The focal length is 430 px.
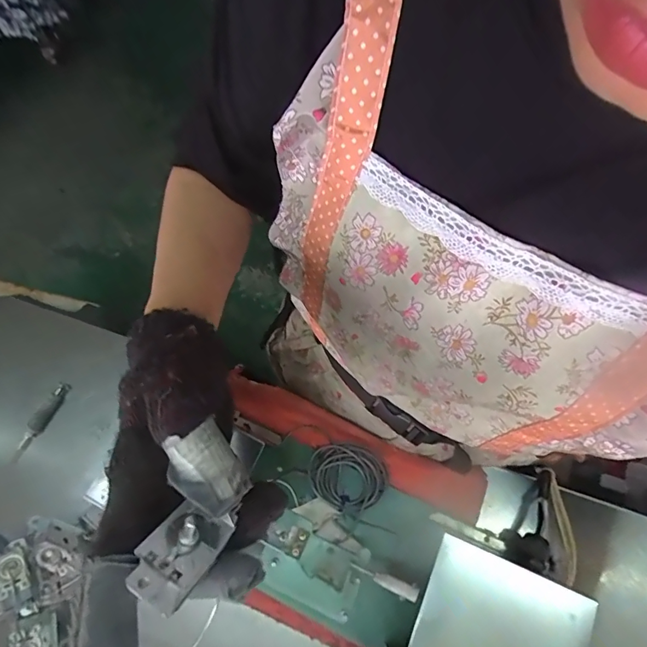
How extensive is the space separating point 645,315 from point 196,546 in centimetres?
23.5

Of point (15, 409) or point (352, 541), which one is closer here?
point (352, 541)

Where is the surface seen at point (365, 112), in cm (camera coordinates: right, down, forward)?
(2.1, -10.7, 21.9)

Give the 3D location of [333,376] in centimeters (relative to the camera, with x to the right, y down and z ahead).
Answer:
(1.0, 5.2, 42.0)

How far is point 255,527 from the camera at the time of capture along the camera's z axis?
24.4 cm

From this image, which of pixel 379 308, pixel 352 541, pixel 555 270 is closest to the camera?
pixel 555 270

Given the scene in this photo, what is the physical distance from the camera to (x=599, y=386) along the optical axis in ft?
0.737

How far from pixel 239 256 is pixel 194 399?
206 mm

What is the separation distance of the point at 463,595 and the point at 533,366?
0.421m

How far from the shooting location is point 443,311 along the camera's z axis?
0.813 ft

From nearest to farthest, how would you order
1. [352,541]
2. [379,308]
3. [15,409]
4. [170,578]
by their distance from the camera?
[170,578] < [379,308] < [352,541] < [15,409]

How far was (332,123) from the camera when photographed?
8.83 inches

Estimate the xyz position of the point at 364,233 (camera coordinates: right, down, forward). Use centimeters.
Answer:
(2.4, -5.2, 24.8)

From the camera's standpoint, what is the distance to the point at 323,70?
0.673ft

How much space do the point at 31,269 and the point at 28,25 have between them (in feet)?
3.017

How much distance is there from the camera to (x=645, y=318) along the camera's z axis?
0.655 ft

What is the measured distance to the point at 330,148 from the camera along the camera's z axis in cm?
23.7

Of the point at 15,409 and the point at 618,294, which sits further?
the point at 15,409

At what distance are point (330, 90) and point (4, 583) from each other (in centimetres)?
45.0

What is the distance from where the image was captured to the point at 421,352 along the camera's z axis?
27.4cm

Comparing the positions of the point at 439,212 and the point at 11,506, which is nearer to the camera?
the point at 439,212

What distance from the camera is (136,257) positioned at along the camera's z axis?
1.726 metres

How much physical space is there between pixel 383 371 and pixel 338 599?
0.214 metres
